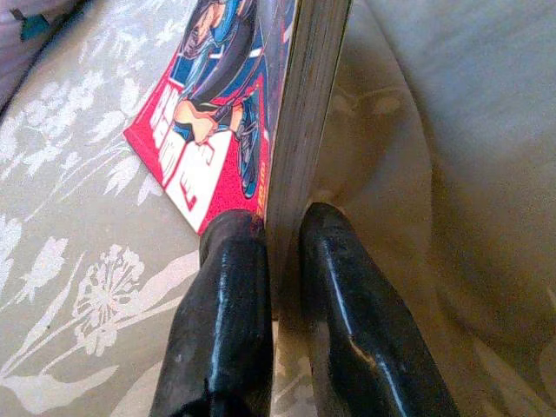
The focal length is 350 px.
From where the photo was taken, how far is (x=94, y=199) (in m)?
0.246

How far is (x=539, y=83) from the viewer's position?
0.124 metres

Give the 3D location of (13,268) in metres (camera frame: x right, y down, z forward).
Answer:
(-0.198, 0.047, 0.263)

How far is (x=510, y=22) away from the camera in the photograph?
5.50 inches

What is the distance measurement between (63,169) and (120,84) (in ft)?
0.299

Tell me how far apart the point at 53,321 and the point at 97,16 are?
1.269 ft

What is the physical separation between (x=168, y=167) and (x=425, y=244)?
139 mm

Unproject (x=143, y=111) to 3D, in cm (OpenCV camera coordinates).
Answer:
(-10.0, -7.2, 26.4)

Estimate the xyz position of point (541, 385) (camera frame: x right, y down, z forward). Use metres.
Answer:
(0.074, 0.050, 0.096)

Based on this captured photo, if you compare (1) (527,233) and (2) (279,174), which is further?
(1) (527,233)

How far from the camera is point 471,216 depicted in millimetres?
116

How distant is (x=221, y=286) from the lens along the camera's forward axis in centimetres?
6.3

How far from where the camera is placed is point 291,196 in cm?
8.1

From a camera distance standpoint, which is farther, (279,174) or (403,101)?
(403,101)

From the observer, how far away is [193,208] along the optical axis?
6.44 inches

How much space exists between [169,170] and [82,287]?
9.2 centimetres

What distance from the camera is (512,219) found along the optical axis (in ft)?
0.363

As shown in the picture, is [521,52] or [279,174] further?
[521,52]

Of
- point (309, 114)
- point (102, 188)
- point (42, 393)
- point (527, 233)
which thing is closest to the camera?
point (309, 114)

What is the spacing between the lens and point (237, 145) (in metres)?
0.131

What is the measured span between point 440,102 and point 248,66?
0.255 ft

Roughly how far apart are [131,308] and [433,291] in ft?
0.486

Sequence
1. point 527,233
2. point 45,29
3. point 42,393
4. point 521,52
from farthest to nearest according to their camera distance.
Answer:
1. point 45,29
2. point 42,393
3. point 521,52
4. point 527,233
